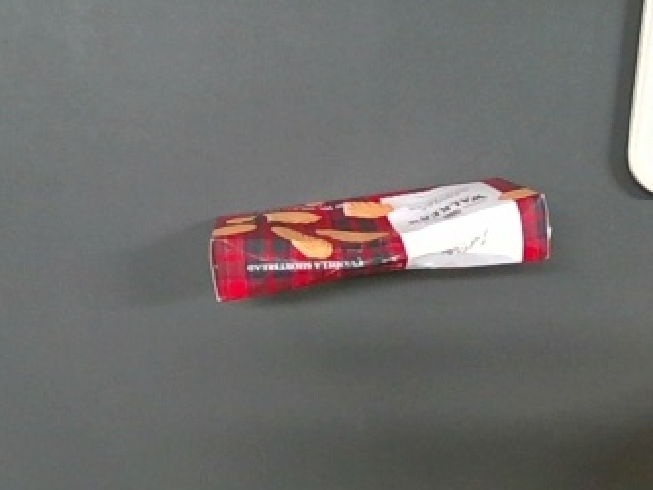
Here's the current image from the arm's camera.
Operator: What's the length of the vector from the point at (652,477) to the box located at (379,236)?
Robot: 33.3 cm
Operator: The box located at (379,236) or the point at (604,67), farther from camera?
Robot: the point at (604,67)
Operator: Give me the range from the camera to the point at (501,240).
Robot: 48.2 cm
